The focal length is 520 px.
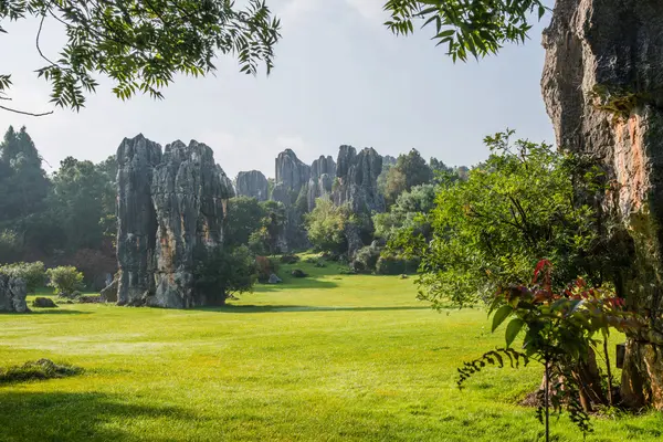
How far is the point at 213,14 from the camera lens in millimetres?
7289

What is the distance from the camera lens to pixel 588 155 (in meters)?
10.8

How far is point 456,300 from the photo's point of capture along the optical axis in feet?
36.8

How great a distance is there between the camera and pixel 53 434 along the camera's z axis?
8.80 metres

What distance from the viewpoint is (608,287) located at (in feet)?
35.4

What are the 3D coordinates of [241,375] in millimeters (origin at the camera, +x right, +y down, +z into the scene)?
(-2704, 4628, 15688)

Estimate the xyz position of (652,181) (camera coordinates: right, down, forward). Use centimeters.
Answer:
(529, -65, 861)

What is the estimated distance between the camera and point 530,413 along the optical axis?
10258mm

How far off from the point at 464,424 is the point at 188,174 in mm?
51302

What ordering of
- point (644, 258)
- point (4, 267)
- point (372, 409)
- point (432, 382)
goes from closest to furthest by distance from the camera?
point (644, 258) < point (372, 409) < point (432, 382) < point (4, 267)

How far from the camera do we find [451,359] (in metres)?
17.6

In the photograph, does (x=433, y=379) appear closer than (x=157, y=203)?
Yes

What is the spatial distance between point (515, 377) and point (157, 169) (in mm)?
51812

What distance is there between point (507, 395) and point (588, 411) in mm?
2130

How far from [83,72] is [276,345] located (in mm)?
16171

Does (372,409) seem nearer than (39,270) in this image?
Yes

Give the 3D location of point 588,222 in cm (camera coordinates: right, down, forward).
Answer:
(512, 3, 1041)

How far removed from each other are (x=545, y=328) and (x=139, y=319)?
38.0 metres

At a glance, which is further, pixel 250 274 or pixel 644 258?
pixel 250 274

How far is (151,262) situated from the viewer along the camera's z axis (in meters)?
58.8

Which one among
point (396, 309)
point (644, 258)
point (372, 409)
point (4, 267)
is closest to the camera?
point (644, 258)

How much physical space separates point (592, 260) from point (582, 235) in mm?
589

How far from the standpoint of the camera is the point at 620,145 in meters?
9.59
